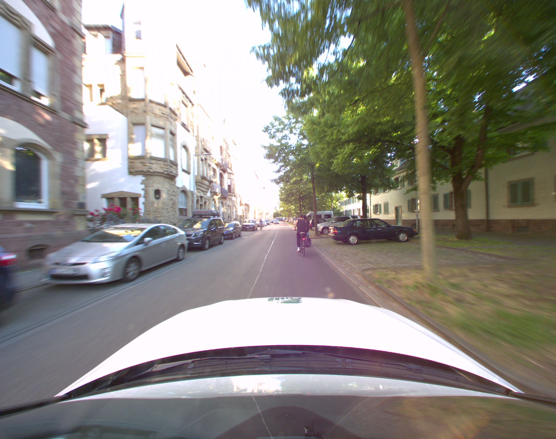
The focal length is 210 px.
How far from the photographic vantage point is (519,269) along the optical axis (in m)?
5.17

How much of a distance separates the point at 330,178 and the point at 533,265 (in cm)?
1284

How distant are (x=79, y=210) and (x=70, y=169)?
5.04ft

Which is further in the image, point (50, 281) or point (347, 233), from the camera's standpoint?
point (347, 233)

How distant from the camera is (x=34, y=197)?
280 inches

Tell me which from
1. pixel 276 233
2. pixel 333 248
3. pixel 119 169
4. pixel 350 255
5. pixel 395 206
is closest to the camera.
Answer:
pixel 350 255

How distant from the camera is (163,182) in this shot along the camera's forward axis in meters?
14.0

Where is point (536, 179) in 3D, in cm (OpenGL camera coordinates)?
(1375, 208, -1123)

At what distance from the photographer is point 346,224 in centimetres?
1273

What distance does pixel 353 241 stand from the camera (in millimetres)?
11535

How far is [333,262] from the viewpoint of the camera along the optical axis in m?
7.28

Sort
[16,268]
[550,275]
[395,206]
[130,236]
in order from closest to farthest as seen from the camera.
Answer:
[16,268]
[550,275]
[130,236]
[395,206]

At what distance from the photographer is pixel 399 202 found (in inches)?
963

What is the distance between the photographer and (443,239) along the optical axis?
1080 cm

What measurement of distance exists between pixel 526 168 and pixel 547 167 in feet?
3.18

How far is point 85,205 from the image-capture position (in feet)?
27.0

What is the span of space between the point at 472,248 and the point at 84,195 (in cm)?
1537

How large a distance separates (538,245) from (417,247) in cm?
397

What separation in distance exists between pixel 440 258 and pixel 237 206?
32049 mm

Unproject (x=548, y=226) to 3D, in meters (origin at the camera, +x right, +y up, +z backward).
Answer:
(13.75, -0.41, -10.72)

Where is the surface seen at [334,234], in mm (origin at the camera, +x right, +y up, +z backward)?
(3060, -922, -12021)

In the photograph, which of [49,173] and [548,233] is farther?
[548,233]
